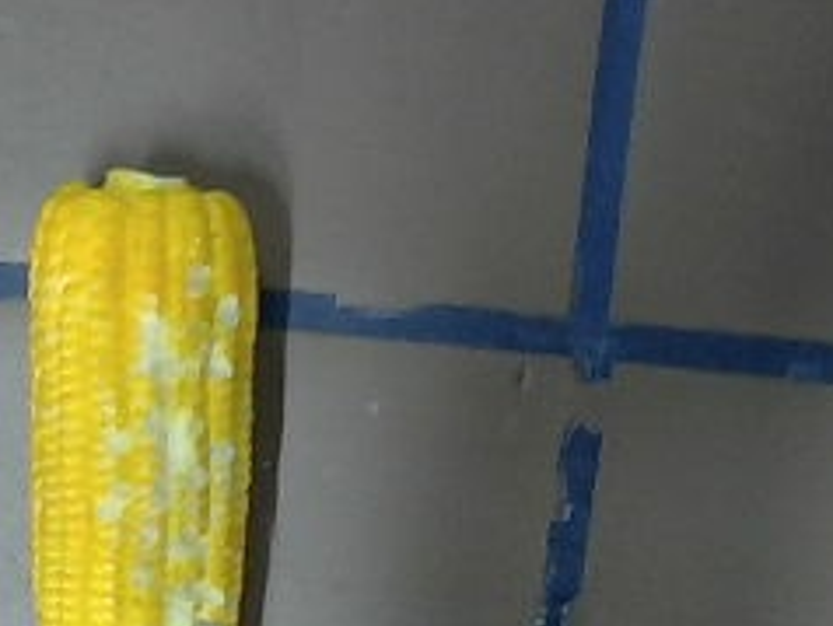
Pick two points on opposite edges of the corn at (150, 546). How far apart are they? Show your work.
Real span ≈ 4.8 cm
Edges: (32, 548), (242, 545)
Span in the image = sqrt((242 - 32)^2 + (548 - 545)^2) = 210 px
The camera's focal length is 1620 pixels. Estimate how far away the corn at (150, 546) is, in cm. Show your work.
Distance = focal length * real span / span in the image = 1620 * 4.8 / 210 = 37.0 cm
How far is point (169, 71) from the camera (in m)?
0.384
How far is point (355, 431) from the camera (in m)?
0.403
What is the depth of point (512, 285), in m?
0.394
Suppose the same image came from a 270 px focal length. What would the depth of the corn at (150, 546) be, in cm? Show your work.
Distance = focal length * real span / span in the image = 270 * 4.8 / 210 = 6.2 cm
